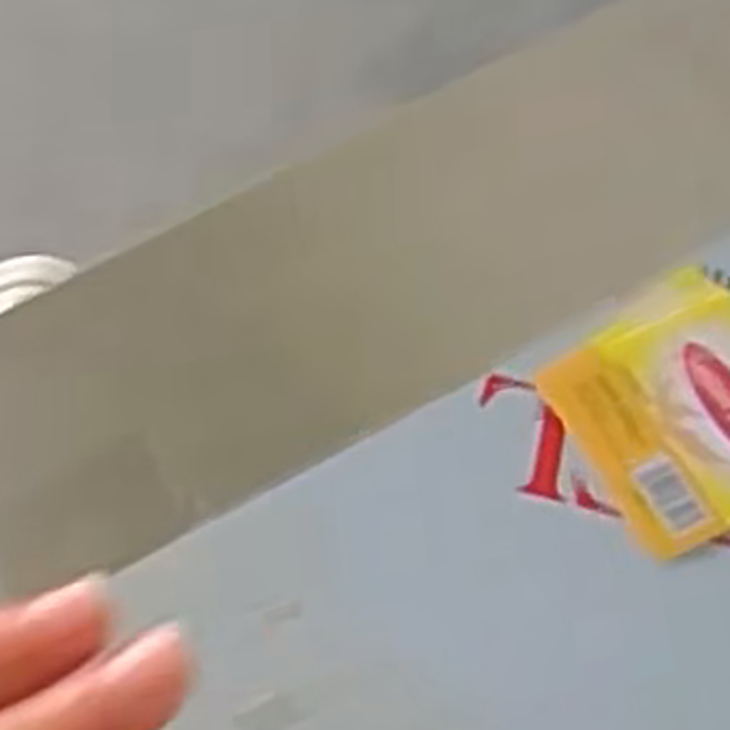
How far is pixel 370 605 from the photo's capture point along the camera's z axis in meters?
0.290

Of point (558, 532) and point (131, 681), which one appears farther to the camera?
point (558, 532)

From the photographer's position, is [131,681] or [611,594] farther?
[611,594]

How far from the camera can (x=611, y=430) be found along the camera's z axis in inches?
12.04

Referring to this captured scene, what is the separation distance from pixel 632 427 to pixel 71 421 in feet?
0.347

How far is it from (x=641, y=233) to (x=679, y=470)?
0.055 meters

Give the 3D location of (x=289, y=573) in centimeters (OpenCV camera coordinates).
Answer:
(-1.4, 3.7, 29.0)

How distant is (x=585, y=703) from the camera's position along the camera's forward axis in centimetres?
28.6

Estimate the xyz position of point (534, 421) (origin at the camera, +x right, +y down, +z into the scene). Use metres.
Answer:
(0.032, 0.011, 0.307)

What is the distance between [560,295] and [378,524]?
2.45 inches

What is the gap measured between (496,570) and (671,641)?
0.032m

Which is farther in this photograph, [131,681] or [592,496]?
[592,496]

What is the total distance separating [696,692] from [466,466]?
56 millimetres

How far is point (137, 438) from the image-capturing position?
30.4 cm

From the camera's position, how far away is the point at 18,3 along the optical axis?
96.0cm

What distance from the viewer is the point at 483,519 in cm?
29.8

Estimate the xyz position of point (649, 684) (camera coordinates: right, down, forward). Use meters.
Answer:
(0.049, 0.055, 0.288)

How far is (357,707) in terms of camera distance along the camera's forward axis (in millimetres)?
282

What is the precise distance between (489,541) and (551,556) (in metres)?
0.011

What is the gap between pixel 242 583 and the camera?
11.32 inches

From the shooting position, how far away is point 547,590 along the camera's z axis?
0.963 feet
